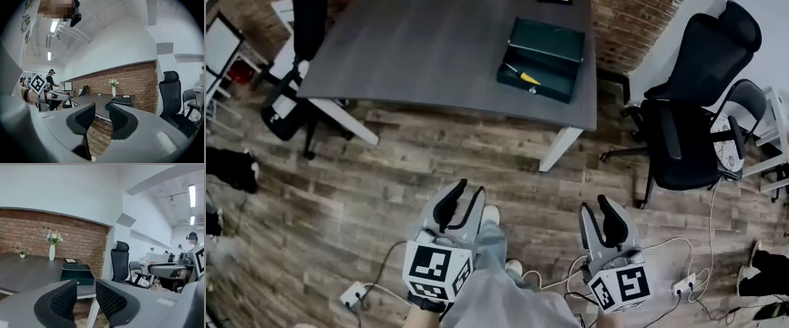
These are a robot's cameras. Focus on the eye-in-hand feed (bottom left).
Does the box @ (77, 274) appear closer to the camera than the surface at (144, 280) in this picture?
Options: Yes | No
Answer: Yes
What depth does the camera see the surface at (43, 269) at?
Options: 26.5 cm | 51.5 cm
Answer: 51.5 cm
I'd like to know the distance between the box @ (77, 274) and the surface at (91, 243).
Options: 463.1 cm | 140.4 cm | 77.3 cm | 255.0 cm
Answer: 77.3 cm
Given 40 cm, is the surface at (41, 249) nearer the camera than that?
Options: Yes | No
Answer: No
